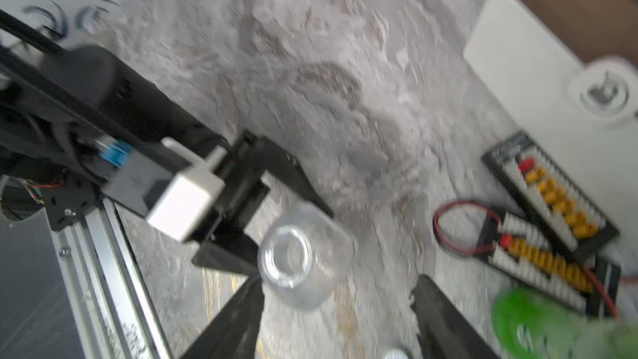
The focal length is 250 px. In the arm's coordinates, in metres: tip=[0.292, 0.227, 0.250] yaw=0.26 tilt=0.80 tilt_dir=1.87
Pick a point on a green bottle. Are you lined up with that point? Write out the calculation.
Green bottle: at (567, 345)
Spot straight below the gripper: (348, 257)
Offset right in the picture ≈ 0.160 m
Offset up in the picture ≈ -0.048 m
Picture right, in the arm's axes = (cos(yaw), sin(yaw)) = (cos(0.26), sin(0.26)) = (0.966, 0.257)
Picture up, in the arm's axes = (-sin(yaw), cos(yaw)) = (-0.257, 0.966)
Move = offset right × picture right + offset up × picture up = 0.160 × (0.966, 0.257) + (-0.048) × (-0.257, 0.966) = (0.167, -0.005) m
Target = tip + move = (0.292, 0.227) + (0.167, -0.005) = (0.459, 0.222) m
Length of the move = √(0.167² + (-0.005)²) = 0.167 m
Lined up (within 0.02 m)? 0.167 ≥ 0.02, so no
